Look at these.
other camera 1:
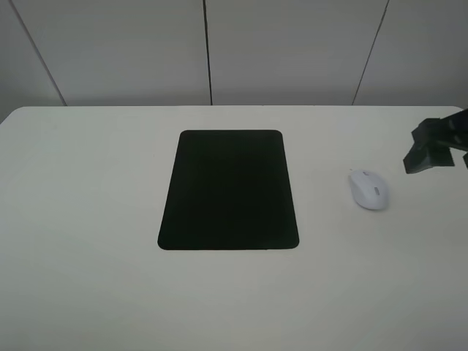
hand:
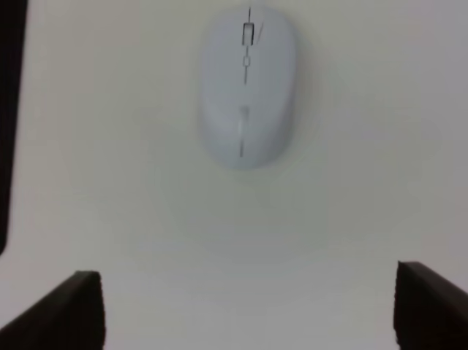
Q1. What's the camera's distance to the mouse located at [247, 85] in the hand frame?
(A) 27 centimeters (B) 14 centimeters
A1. A

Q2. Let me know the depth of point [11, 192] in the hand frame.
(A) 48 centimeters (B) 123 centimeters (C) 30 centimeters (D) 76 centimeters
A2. C

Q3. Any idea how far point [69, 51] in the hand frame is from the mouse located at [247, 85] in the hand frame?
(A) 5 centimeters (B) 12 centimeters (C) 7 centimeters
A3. B

